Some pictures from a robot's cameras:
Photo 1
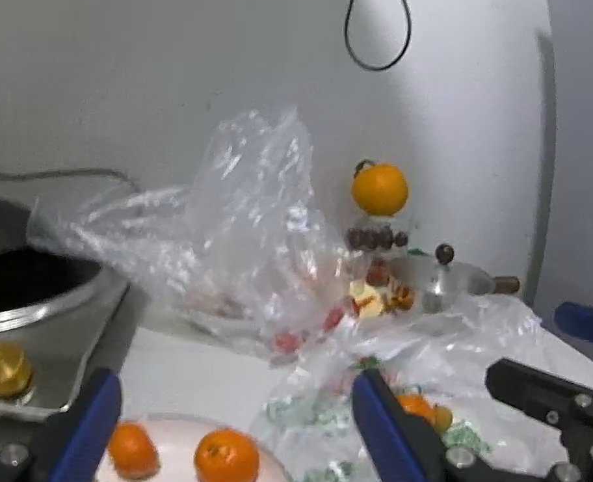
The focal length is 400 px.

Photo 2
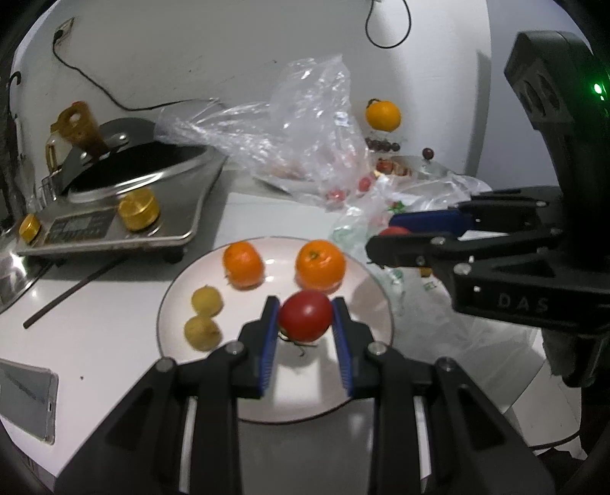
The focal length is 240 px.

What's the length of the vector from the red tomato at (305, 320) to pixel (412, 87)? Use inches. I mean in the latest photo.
Straight-line distance, the red tomato at (305, 320) to pixel (412, 87): 32.5 in.
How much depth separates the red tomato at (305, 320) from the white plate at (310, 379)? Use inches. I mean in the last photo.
The distance from the camera to the white plate at (310, 379) exceeds that to the red tomato at (305, 320) by 1.4 in.
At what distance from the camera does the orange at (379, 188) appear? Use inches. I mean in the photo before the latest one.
The distance from the camera to the orange at (379, 188) is 25.2 in.
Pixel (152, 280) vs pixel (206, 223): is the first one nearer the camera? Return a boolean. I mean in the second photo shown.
True
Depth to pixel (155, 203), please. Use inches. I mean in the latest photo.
From where the picture was taken, pixel (155, 203) is about 7.0 in away.
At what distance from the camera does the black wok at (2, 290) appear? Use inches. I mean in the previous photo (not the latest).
The distance from the camera to the black wok at (2, 290) comes out to 12.8 in.
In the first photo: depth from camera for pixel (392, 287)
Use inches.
The photo places pixel (392, 287) at a depth of 21.5 in.
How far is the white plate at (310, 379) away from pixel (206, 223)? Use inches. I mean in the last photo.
The Euclidean distance from the white plate at (310, 379) to pixel (206, 223) measures 10.4 in.
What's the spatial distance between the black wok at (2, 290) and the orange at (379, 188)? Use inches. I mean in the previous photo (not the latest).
The estimated distance from the orange at (379, 188) to the black wok at (2, 290) is 21.8 in.
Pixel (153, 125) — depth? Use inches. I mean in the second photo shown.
Pixel (153, 125) lies at roughly 13.0 in from the camera.
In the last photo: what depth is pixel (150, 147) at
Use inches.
Along the camera's viewing axis, pixel (150, 147) is 12.2 in out.
